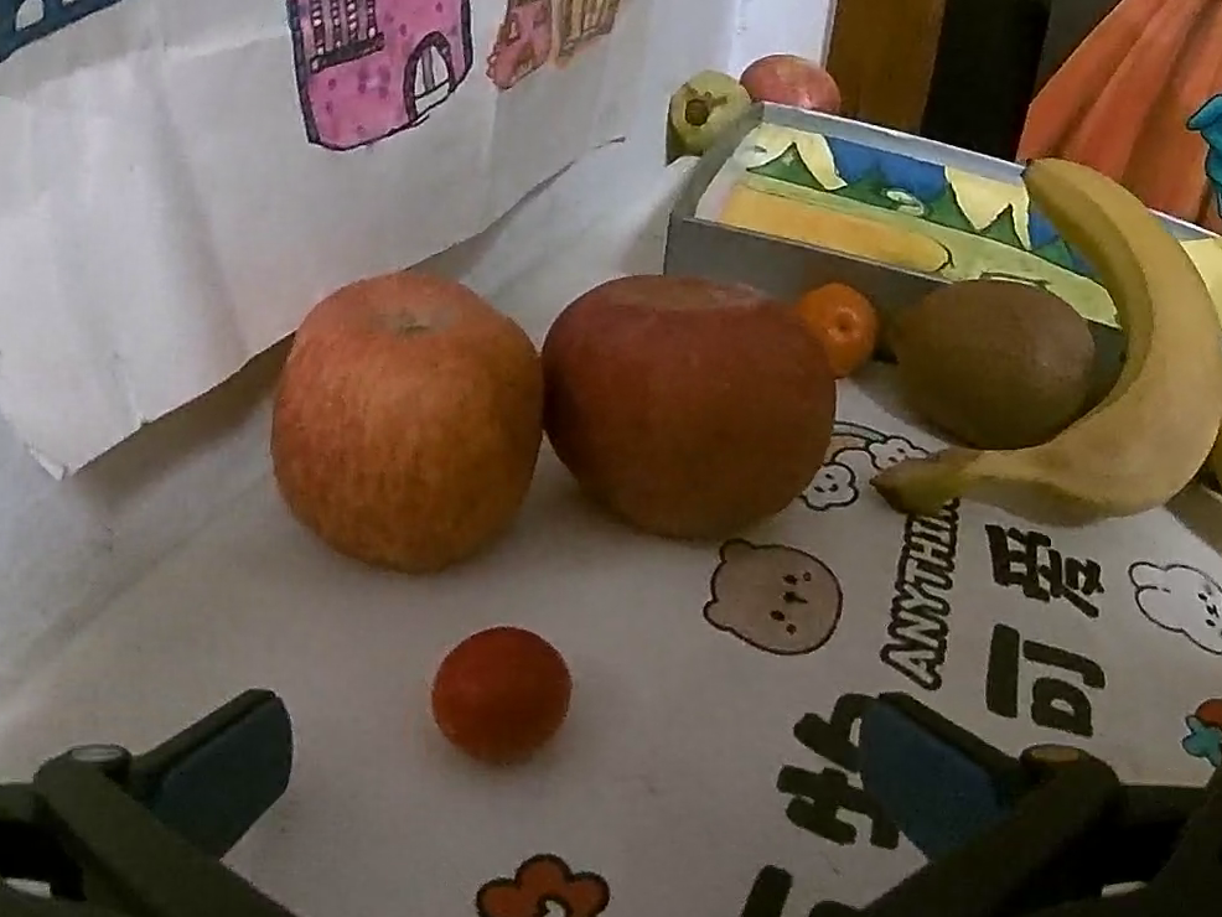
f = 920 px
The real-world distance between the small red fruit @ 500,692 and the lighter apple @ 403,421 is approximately 2.2 inches.
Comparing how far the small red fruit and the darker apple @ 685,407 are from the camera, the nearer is the small red fruit.
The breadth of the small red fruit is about 1.0 inches.
